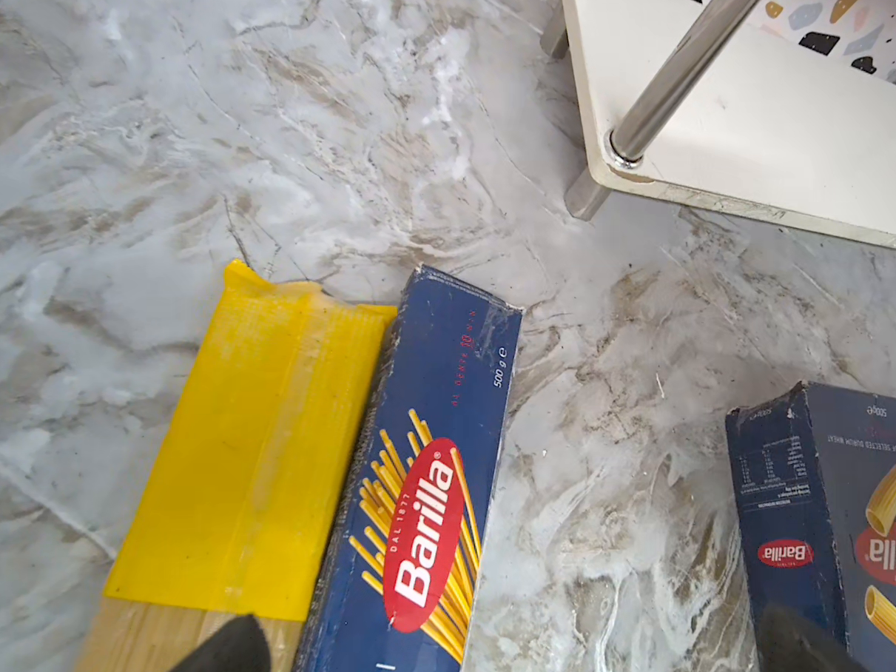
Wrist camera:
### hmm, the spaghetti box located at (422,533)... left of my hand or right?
Going by the photo, left.

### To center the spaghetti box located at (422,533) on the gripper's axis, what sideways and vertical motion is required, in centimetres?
The gripper should go 4.5 centimetres left and 8.8 centimetres down.

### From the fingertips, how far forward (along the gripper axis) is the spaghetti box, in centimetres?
Close to 11.3 centimetres.

